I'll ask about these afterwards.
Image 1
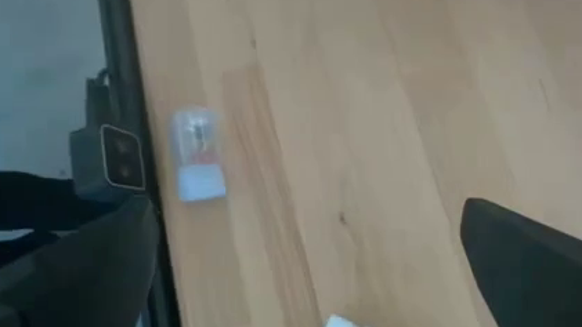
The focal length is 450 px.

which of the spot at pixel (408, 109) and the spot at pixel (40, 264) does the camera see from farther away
spot at pixel (408, 109)
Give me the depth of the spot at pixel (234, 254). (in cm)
31.2
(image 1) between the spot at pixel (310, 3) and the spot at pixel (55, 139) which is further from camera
spot at pixel (55, 139)
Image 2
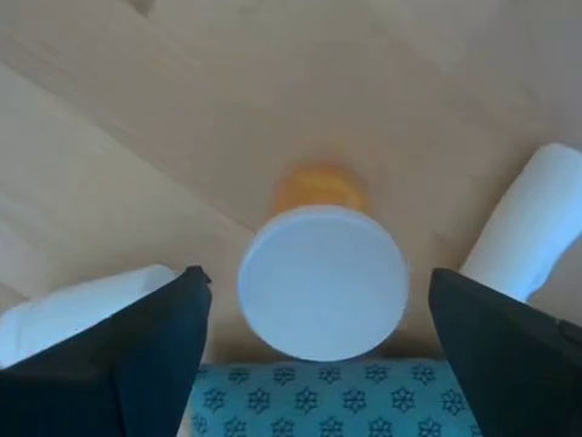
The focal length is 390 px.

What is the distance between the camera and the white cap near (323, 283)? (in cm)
10.0
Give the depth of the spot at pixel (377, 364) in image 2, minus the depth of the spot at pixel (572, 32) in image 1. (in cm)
-12.4
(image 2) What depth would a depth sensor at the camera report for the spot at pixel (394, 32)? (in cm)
13.8
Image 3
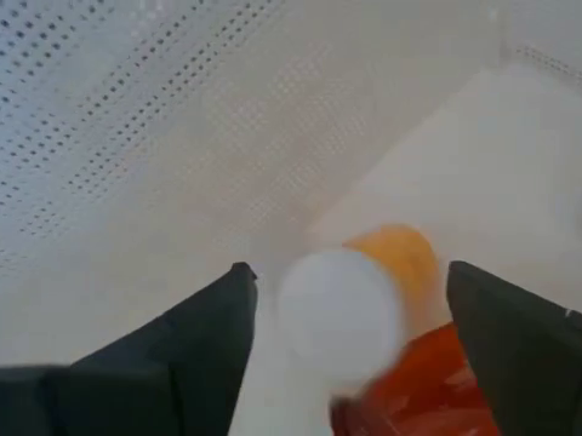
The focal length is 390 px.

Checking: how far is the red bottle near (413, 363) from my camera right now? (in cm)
15.7
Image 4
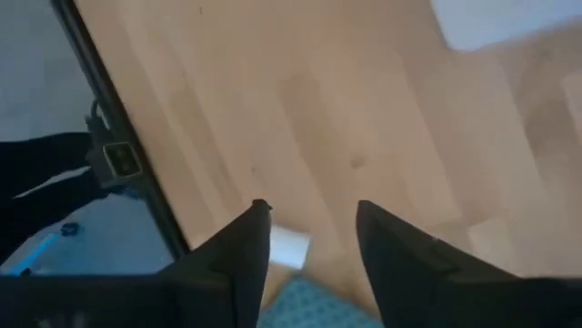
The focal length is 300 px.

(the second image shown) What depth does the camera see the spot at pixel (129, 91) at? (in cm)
15.1
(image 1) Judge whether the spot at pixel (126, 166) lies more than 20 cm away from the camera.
Yes.
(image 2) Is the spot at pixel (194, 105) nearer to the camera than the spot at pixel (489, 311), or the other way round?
spot at pixel (489, 311)
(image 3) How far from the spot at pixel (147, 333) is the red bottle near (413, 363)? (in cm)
12.4
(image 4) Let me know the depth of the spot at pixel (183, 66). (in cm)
35.5
